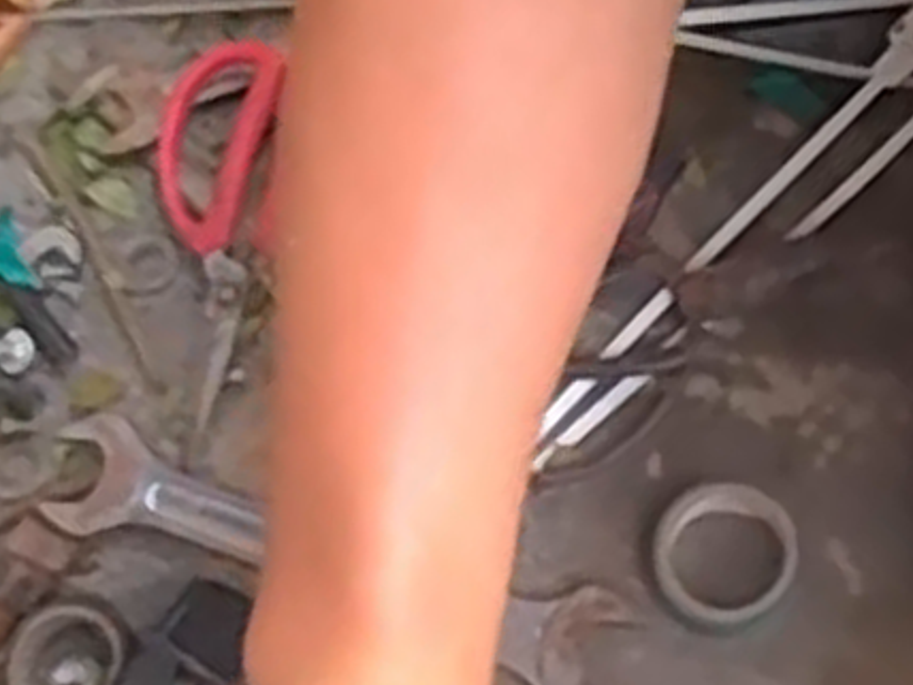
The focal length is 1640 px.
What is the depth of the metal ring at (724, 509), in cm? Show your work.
Opposite edges: (723, 481), (723, 631)
True size ≈ 5.0 cm
Size in the image = 631 − 481 = 150 px
Depth = focal length × true size / size in the image = 1640 × 5.0 / 150 = 54.7 cm
